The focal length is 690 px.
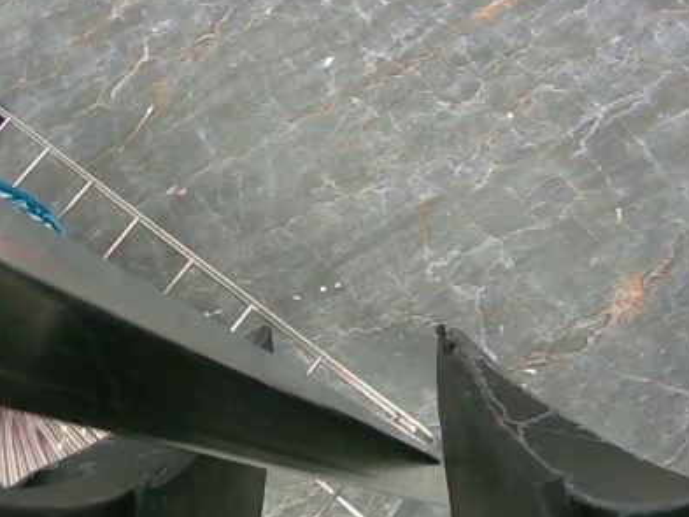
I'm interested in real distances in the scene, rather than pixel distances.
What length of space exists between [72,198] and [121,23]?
0.12m

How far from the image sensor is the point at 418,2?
37.0 centimetres

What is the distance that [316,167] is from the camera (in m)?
0.35

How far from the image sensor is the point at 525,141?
0.32 m

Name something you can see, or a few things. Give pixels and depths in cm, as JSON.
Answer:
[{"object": "rack rail", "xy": [184, 253], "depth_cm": 35.3}]

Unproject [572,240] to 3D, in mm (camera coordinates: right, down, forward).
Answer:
(99, -8, 294)

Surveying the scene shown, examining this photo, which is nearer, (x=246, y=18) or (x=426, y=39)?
(x=426, y=39)

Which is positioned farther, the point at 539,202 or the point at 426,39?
the point at 426,39

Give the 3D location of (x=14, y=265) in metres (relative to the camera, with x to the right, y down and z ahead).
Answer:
(-0.027, 0.001, 0.056)

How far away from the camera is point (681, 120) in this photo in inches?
11.76

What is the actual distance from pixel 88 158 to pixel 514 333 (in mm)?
266

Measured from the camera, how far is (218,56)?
401mm

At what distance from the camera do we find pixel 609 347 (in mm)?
272

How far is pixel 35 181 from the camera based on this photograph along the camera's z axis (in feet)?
1.34

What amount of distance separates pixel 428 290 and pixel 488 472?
0.22 meters

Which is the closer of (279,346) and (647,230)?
(647,230)

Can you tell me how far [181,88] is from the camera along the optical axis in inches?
15.77

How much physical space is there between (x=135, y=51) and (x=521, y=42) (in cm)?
23.3
